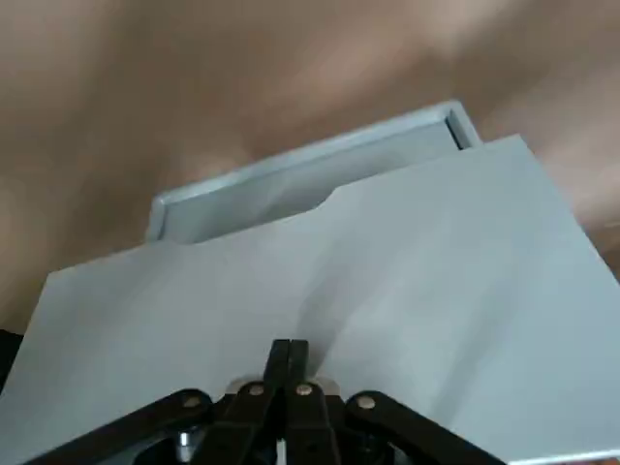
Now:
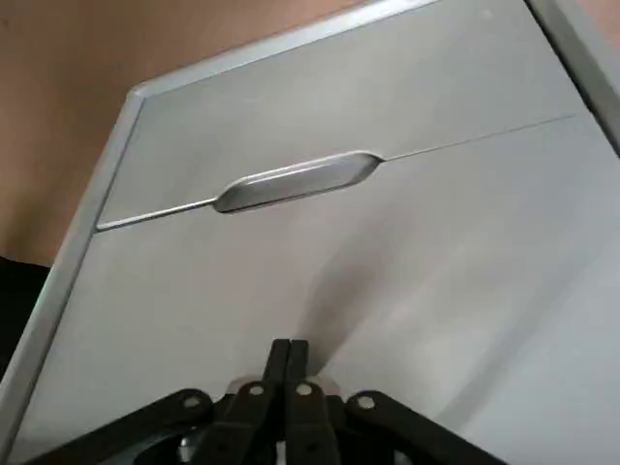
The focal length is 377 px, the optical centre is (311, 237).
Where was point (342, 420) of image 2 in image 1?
on the gripper
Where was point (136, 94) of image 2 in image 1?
[160, 201]
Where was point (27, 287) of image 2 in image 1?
hidden
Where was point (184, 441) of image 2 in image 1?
on the gripper
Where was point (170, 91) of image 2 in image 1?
[188, 199]
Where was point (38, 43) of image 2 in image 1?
[82, 170]
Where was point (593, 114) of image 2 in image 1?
hidden
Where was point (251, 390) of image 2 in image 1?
on the gripper
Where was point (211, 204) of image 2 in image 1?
hidden
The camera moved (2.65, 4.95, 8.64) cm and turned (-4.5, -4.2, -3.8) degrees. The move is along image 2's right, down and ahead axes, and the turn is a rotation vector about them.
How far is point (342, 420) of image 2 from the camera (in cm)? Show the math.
In image 1: it moves with the camera, so can't triangulate
Depth ~ 10.1 cm
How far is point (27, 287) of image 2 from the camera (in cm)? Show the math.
In image 1: hidden, so can't triangulate
Depth ~ 67.6 cm
